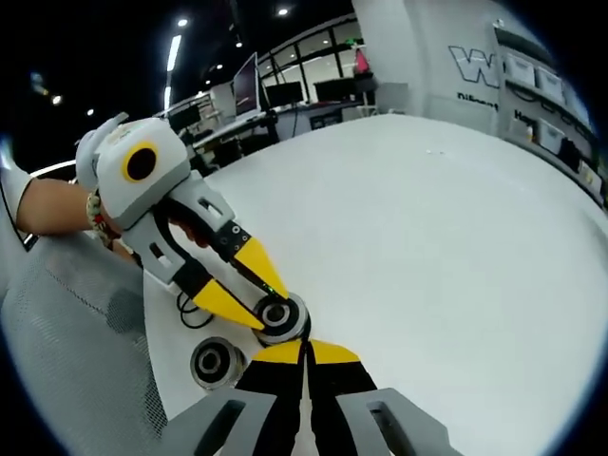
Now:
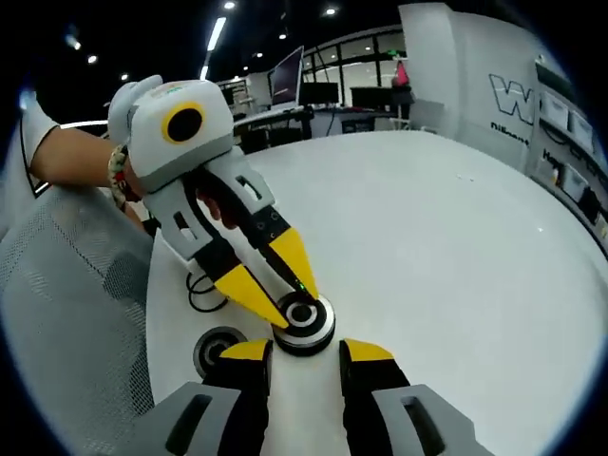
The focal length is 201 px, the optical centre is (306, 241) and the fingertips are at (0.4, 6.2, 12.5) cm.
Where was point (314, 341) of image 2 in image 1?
[291, 337]
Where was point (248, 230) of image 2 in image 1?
[216, 246]
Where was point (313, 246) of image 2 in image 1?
[283, 248]
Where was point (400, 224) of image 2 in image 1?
[367, 212]
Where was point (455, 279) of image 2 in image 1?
[429, 256]
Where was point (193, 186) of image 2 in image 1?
[163, 216]
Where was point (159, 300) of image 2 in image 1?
[157, 326]
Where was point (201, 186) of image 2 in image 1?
[171, 214]
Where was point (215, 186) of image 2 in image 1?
[181, 212]
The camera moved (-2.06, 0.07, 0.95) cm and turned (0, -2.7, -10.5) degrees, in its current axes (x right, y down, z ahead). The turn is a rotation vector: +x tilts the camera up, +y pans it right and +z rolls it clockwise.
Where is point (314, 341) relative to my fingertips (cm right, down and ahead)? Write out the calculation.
In image 1: (291, 337)
Lens distortion: too large to triangulate
Depth ≈ 11.0 cm
Right of the camera ≈ 0.5 cm
Down from the camera ≈ 6.0 cm
Offset = (right, down, depth) - fingertips = (0.5, 6.0, 11.0) - (0.4, 6.2, 12.5) = (0.1, -0.2, -1.5) cm
Is that point where the fingertips would close? yes
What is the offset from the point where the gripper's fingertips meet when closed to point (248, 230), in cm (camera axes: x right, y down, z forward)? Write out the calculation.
In image 1: (216, 246)
Lens distortion: too large to triangulate
Depth ≈ 13.2 cm
Right of the camera = (x - centre x) × depth / focal length = (248 - 306) × 13.2 / 201 = -3.8 cm
Down from the camera = (y - centre y) × depth / focal length = (230 - 241) × 13.2 / 201 = -0.7 cm
Offset = (right, down, depth) - fingertips = (-3.8, -0.7, 13.2) - (0.4, 6.2, 12.5) = (-4.2, -6.9, 0.7) cm
Is that point where the fingertips would close? no
